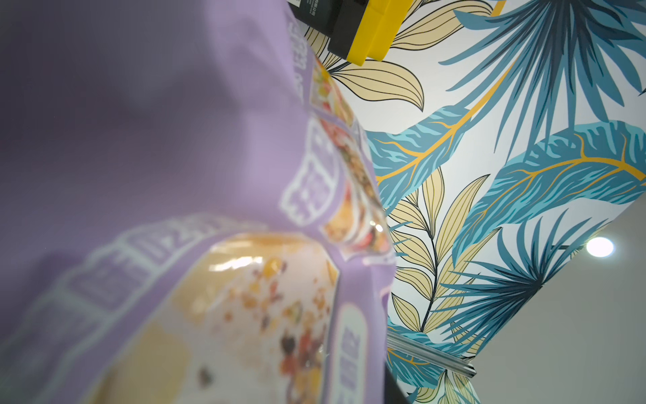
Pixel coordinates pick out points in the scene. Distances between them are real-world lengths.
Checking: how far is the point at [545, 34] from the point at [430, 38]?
~8.9 inches
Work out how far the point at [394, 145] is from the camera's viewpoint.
~21.8 inches
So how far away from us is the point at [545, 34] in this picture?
~17.9 inches
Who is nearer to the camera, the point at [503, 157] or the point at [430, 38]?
the point at [430, 38]
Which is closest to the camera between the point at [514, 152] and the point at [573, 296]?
the point at [514, 152]
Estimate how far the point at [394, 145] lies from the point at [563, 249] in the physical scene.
~23.4 inches
